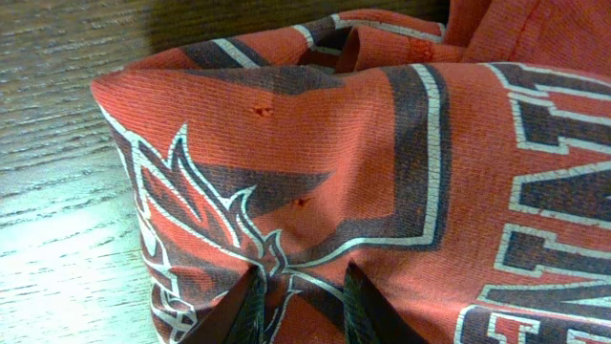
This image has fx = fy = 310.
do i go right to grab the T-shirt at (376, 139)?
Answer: Yes
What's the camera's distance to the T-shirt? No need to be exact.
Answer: 7 cm
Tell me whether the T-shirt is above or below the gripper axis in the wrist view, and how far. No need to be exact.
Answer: Up 5 cm
